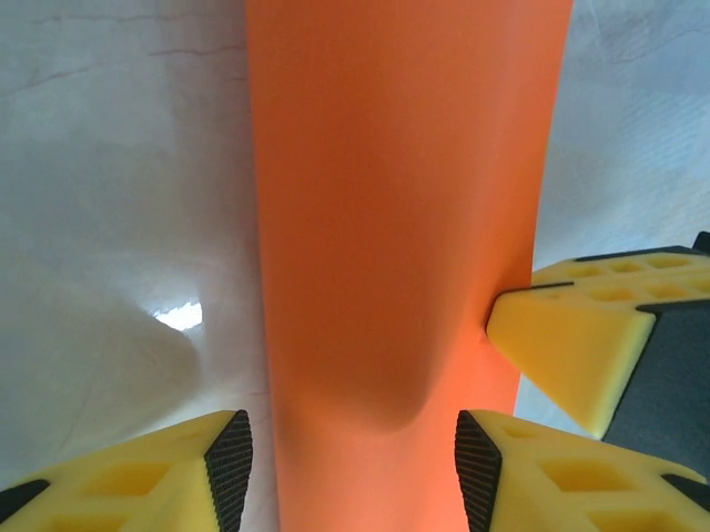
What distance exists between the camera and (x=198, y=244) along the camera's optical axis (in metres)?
0.084

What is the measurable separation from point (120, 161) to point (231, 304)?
3.7cm

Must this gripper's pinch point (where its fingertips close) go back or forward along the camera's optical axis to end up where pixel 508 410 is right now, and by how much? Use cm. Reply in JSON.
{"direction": "forward", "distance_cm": 5.4}

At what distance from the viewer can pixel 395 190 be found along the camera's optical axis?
72 mm

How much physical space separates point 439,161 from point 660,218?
11.10 inches

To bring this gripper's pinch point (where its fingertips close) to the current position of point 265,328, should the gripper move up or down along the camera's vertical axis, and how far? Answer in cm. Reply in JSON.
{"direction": "up", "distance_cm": 2.1}

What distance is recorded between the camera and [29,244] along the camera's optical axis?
6.6cm

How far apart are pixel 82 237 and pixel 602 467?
0.295 feet

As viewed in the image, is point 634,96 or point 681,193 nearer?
point 634,96

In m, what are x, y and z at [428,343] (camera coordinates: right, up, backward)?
(0.016, -0.015, -0.088)

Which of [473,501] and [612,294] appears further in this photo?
[612,294]

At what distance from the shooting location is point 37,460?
8.1cm

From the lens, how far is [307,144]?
2.70 inches

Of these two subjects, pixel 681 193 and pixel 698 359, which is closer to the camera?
pixel 698 359

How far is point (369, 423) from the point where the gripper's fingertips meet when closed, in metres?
0.005

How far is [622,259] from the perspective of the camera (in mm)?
136

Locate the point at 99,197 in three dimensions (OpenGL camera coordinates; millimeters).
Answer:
(-40, 11, -70)

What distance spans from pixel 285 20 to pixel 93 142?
3.5 centimetres

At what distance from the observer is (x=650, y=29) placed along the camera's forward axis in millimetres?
168

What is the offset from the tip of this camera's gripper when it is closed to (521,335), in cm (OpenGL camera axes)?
(4.6, 1.7, -2.5)

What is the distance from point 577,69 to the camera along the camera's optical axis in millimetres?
146

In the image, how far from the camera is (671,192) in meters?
0.273

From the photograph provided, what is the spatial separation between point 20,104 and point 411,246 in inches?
2.43

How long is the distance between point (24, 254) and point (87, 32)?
0.034 metres

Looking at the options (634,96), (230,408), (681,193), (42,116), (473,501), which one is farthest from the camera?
(681,193)

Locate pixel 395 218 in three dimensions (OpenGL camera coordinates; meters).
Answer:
(0.008, 0.008, -0.074)

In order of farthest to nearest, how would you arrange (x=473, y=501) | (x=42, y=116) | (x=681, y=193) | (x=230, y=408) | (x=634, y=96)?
(x=681, y=193) → (x=634, y=96) → (x=230, y=408) → (x=473, y=501) → (x=42, y=116)
